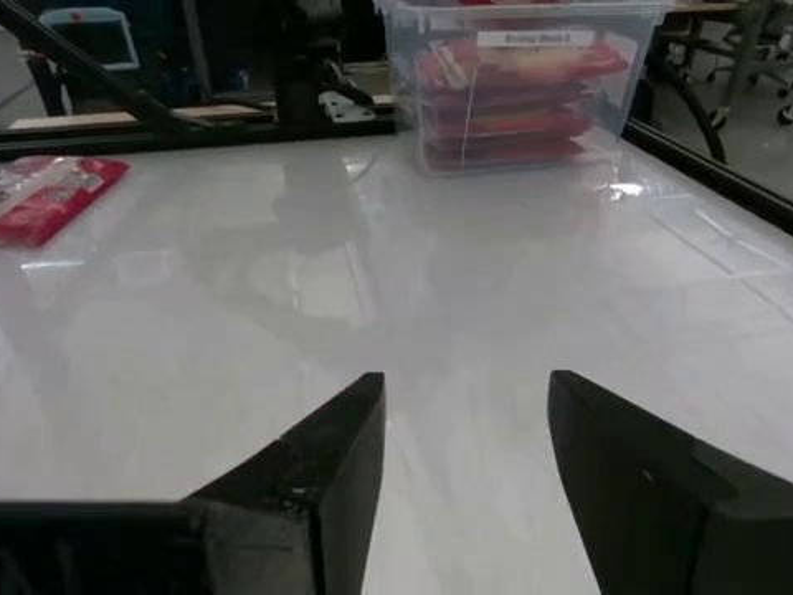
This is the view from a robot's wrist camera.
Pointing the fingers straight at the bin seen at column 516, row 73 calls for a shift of 7.7 cm to the right and 7.6 cm up.
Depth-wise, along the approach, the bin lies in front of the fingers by 40.5 cm.
